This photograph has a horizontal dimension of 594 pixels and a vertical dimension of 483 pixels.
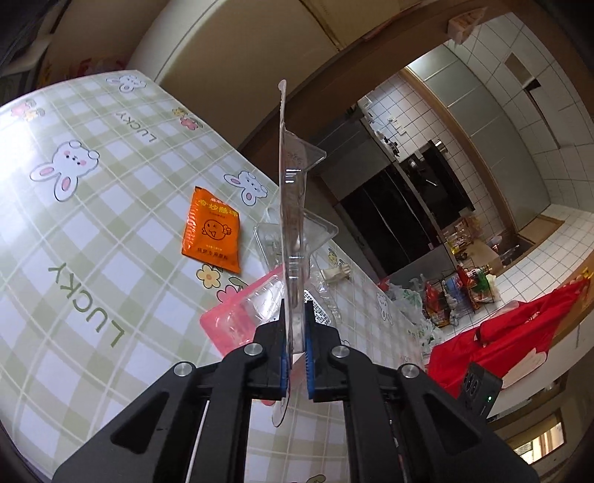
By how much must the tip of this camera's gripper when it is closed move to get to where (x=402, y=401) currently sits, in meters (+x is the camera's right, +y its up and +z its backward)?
(0.035, -0.016, 0.074)

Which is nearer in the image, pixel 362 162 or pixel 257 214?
pixel 257 214

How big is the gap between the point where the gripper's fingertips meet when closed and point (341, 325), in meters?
0.297

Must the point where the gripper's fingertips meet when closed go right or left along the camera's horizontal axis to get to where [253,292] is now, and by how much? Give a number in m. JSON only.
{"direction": "left", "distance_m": 0.037}

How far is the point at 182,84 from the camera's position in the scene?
42.7cm

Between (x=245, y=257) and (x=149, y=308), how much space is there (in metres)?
0.158

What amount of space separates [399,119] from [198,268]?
2808mm

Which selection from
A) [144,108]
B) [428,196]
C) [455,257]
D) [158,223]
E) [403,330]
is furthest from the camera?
[428,196]

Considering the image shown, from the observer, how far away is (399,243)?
6.818 feet

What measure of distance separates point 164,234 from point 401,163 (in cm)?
257.6

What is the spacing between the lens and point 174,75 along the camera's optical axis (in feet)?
1.265

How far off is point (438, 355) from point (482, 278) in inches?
29.33

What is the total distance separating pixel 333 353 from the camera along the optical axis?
0.251ft

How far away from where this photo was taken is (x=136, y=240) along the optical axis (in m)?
0.198

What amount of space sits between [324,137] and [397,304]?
1.229 m

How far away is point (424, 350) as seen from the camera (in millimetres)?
1186

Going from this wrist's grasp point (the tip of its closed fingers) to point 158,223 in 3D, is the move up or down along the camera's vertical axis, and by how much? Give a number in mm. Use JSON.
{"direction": "up", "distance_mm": 61}

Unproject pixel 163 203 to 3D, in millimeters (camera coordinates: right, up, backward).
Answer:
(-165, 54, -249)

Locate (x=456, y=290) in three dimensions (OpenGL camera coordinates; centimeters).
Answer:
(122.3, -32.9, -139.9)

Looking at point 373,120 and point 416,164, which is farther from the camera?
point 373,120

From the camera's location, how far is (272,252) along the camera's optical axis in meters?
0.361

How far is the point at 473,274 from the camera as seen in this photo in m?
1.355

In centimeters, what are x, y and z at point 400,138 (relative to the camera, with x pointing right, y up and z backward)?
(122.8, 126.4, -225.0)

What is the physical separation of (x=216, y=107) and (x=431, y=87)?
2.342m

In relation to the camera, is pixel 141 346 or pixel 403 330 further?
pixel 403 330

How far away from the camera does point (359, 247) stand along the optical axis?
7.395 ft

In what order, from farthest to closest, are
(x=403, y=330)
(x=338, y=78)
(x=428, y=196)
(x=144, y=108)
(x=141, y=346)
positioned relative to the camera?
(x=428, y=196) → (x=338, y=78) → (x=403, y=330) → (x=144, y=108) → (x=141, y=346)
